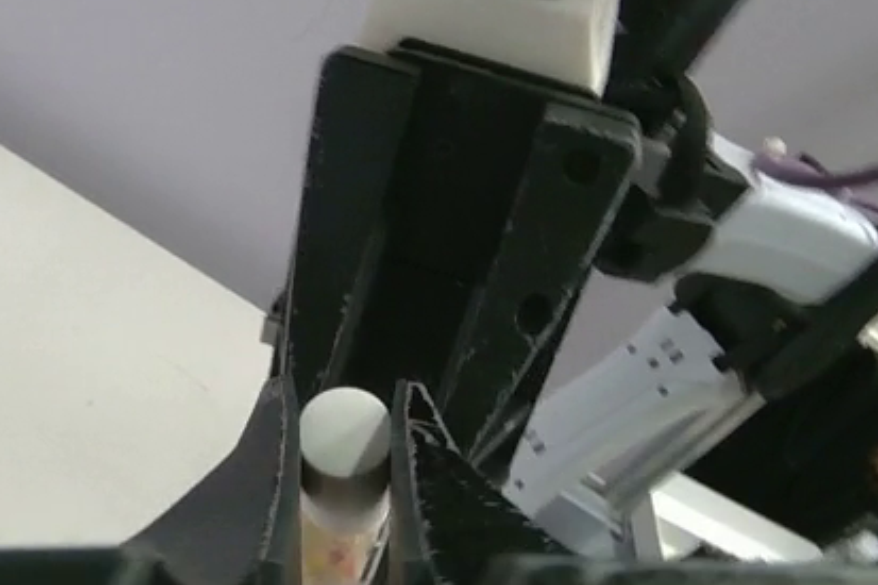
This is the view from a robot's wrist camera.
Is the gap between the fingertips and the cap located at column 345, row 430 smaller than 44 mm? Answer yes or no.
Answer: Yes.
